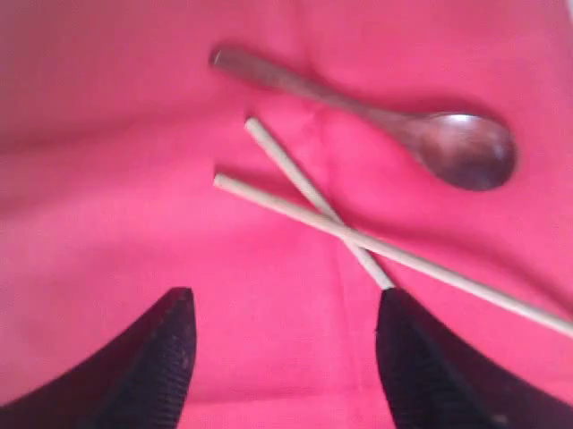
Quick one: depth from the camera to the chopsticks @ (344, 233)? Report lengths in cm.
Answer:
23.6 cm
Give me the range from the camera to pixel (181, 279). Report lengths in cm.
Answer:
24.7 cm
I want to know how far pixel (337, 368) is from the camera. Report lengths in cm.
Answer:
23.4 cm
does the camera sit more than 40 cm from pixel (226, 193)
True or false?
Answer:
False
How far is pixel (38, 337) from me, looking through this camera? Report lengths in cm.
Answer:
25.1 cm
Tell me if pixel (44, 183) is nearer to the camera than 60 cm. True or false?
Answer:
True
